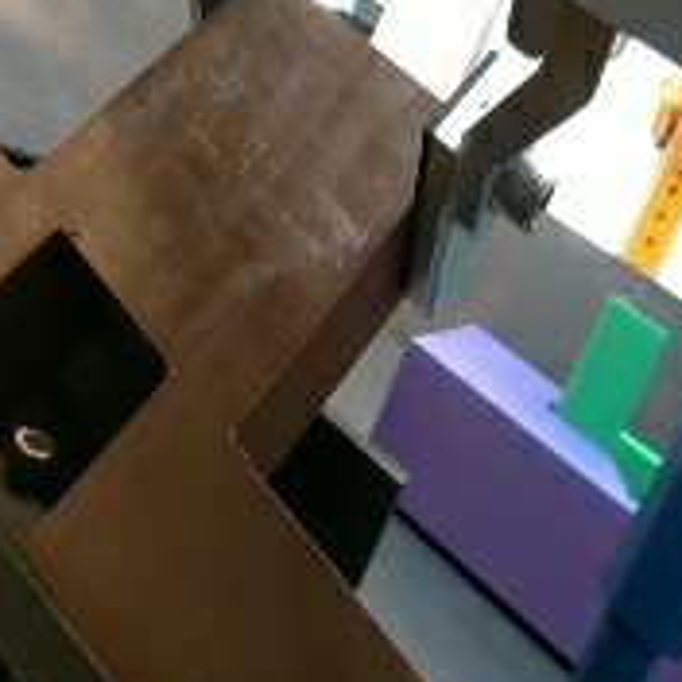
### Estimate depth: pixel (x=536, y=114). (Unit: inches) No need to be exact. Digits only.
4

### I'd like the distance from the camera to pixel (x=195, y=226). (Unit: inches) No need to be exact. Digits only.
4

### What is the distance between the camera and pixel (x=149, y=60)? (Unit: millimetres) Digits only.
475

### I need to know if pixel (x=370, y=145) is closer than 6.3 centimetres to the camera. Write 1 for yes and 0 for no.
0

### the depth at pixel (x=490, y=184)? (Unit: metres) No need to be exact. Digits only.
0.10

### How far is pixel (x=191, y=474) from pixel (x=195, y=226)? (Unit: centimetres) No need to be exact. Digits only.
4

